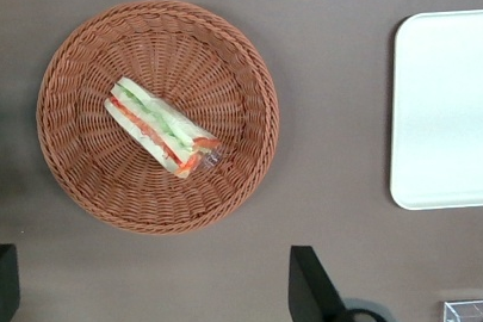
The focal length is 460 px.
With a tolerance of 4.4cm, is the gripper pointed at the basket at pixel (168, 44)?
No

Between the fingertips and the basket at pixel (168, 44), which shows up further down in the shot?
The fingertips

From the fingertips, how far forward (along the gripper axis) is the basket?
Around 43.1cm

